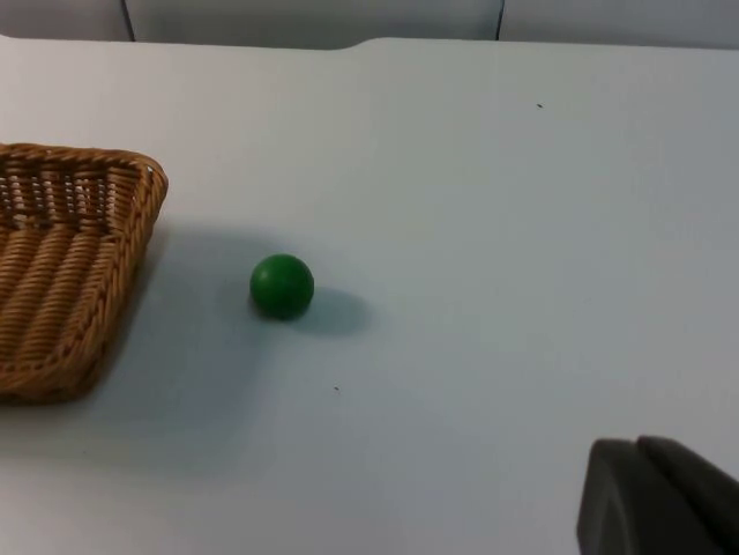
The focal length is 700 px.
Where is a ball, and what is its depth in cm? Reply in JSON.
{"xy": [281, 286], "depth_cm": 46.5}
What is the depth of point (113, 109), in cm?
65.9
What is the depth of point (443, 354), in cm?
46.6
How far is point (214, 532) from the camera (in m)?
0.384
